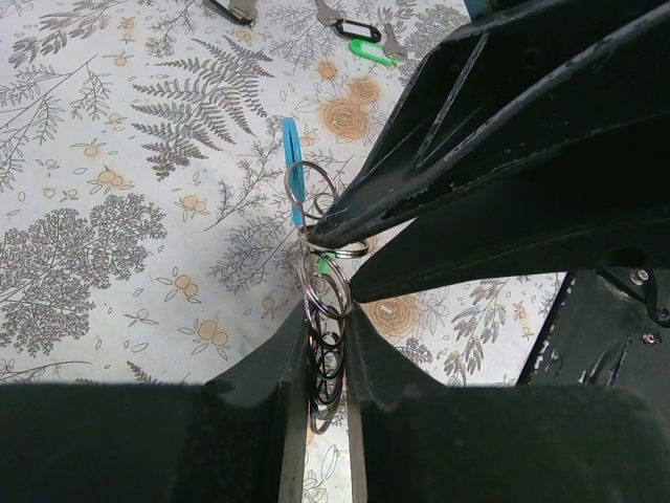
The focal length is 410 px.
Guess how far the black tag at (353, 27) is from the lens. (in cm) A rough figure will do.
39 cm
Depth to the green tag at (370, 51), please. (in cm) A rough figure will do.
39 cm
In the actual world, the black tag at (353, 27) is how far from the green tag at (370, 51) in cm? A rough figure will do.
3 cm
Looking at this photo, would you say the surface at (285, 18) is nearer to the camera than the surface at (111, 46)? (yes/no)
No
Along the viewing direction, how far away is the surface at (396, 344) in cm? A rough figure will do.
29 cm
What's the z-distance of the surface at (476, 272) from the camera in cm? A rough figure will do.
12 cm
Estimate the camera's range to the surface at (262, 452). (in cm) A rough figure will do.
5 cm
